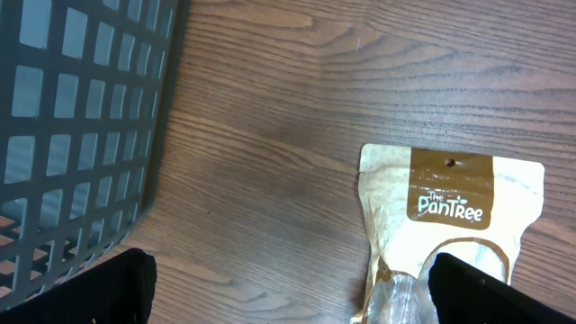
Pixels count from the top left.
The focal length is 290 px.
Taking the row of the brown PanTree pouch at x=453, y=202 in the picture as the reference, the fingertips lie below it.
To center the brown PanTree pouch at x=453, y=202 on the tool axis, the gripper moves 0.140 m to the right and 0.068 m down.
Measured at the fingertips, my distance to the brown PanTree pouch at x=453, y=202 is 0.207 m.
